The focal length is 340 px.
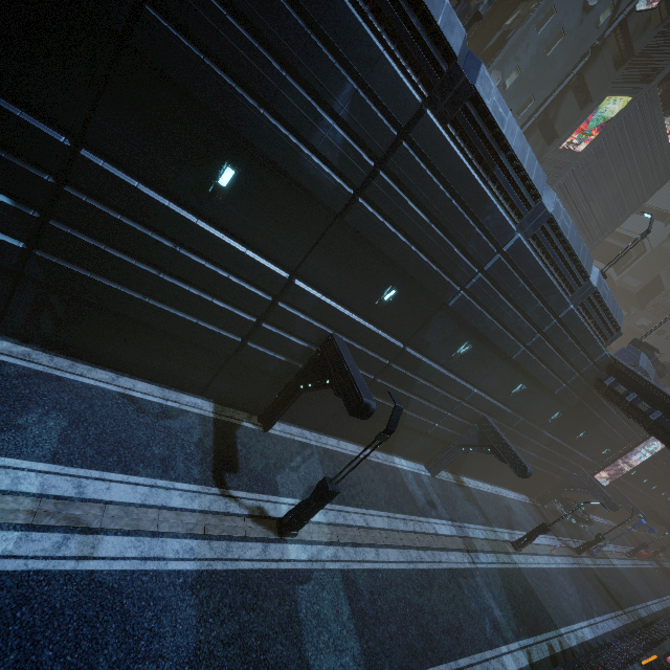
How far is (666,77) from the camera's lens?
3375cm

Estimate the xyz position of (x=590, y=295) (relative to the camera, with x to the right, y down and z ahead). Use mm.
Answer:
(12559, -1926, 16438)

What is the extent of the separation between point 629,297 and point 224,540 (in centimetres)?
6032

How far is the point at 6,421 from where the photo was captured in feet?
26.1

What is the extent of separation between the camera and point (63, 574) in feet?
21.7

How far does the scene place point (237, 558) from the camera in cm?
907

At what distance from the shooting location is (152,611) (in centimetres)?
708

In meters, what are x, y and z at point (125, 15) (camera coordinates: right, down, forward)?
(-4.06, -6.19, 6.48)

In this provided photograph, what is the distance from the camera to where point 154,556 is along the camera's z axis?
7.86 meters

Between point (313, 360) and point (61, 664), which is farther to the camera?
point (313, 360)

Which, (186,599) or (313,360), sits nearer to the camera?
(186,599)

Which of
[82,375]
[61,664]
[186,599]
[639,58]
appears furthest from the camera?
[639,58]

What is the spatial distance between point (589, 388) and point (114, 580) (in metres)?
25.2

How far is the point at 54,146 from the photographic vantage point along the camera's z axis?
7.25 meters

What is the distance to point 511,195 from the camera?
11.8 m

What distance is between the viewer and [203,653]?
23.4ft

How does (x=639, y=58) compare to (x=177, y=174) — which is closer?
(x=177, y=174)

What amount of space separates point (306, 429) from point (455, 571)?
30.0 feet

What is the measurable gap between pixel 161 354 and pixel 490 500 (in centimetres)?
2359

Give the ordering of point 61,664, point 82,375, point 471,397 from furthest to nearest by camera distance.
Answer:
point 471,397 → point 82,375 → point 61,664

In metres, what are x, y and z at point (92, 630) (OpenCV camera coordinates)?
(-4.56, 5.57, 6.31)

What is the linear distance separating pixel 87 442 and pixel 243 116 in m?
9.11

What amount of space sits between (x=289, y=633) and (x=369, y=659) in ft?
8.92
